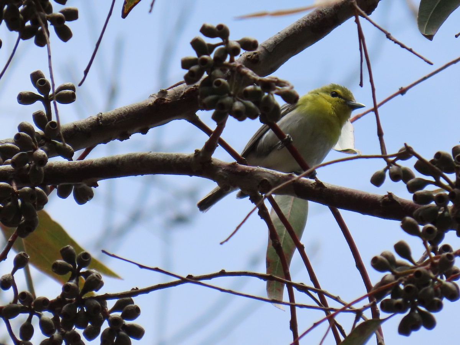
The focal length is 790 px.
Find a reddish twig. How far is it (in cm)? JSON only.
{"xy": [390, 36], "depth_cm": 42.5}
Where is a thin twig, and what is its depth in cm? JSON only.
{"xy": [304, 258], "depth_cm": 42.6}
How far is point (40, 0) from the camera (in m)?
0.392
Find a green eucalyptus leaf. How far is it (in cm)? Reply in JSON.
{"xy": [286, 242], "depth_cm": 55.5}
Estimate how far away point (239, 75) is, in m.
0.351
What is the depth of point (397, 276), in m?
0.356
